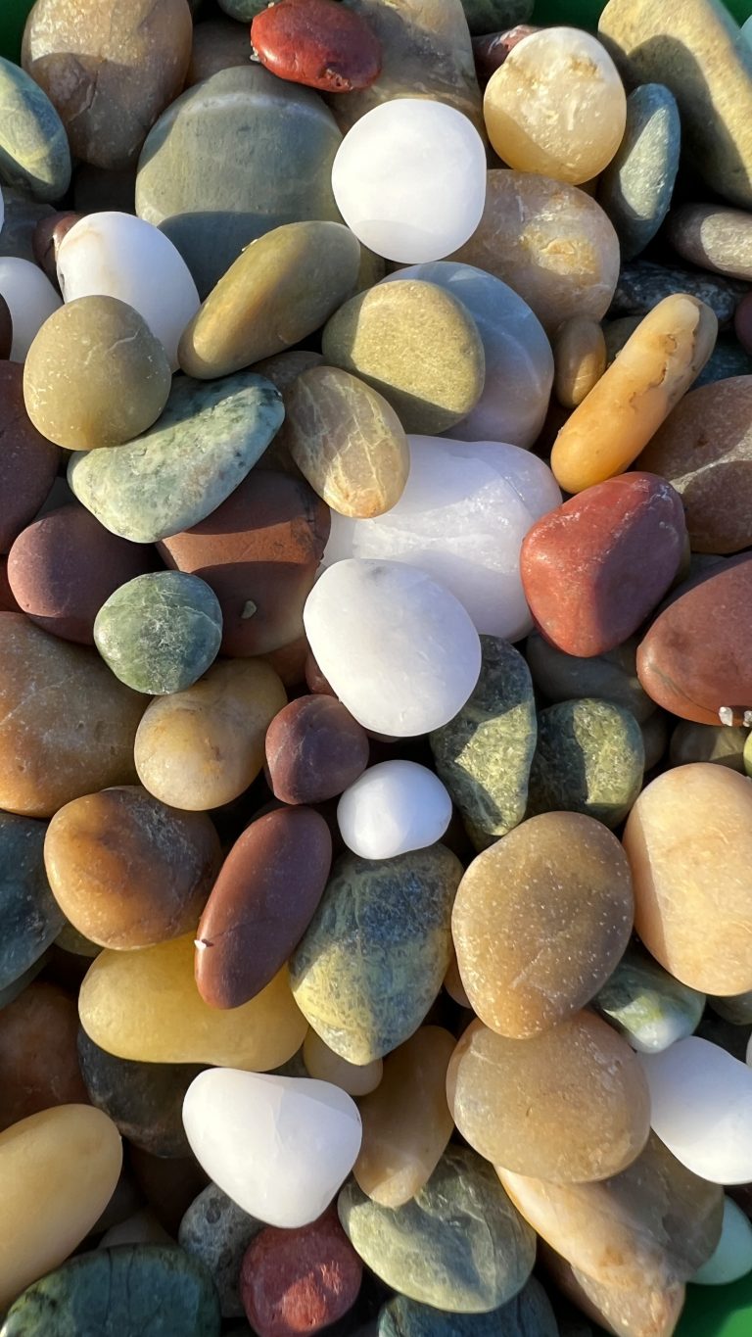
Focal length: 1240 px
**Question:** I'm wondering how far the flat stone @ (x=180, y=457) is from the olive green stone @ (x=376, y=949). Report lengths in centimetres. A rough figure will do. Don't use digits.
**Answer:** nine centimetres

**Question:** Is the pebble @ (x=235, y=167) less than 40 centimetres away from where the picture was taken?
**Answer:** yes

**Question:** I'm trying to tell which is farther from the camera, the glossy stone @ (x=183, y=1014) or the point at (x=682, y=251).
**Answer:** the point at (x=682, y=251)

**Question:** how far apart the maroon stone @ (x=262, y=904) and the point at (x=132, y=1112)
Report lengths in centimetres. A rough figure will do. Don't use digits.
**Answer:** five centimetres

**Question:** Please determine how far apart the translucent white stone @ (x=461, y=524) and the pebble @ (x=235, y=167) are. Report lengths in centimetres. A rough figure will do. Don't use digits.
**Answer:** eight centimetres

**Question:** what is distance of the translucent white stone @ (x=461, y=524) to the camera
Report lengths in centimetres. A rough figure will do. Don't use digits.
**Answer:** twenty-two centimetres

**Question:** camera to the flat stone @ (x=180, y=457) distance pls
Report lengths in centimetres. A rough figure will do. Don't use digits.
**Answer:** twenty-one centimetres

